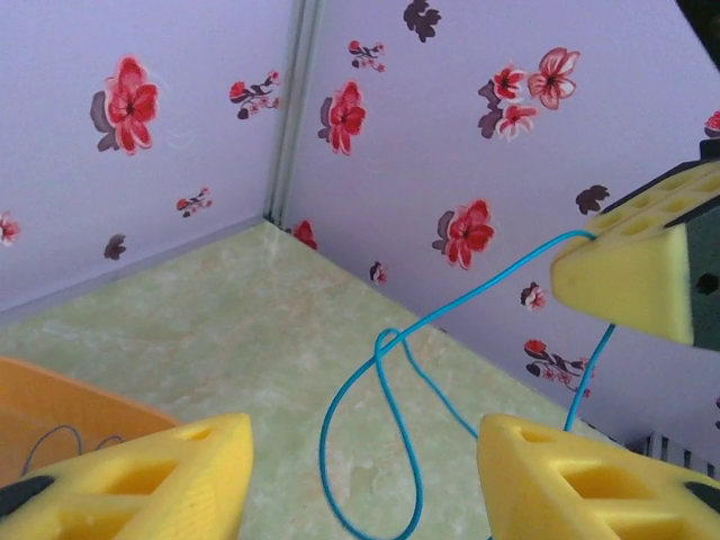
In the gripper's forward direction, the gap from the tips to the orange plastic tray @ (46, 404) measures two hundred twenty-six millimetres.
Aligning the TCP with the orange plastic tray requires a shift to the left.
